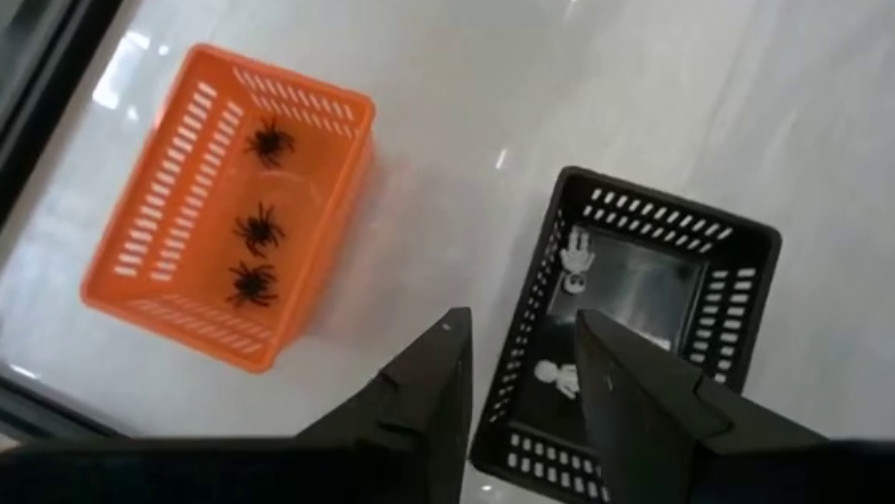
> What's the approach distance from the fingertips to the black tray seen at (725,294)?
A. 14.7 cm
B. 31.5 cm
A
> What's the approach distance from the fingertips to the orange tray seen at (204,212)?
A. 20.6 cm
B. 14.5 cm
A
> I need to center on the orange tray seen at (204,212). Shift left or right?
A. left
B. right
A
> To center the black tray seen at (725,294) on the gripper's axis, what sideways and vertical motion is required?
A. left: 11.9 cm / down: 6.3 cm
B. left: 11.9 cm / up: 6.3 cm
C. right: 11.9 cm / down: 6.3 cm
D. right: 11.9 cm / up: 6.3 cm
C
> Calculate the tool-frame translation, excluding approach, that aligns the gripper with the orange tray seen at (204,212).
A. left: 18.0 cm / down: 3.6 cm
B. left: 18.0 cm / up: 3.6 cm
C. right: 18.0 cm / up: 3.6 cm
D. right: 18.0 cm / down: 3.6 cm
A
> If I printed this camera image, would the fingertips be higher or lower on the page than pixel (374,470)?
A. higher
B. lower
A
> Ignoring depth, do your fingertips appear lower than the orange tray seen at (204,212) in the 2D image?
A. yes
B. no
A
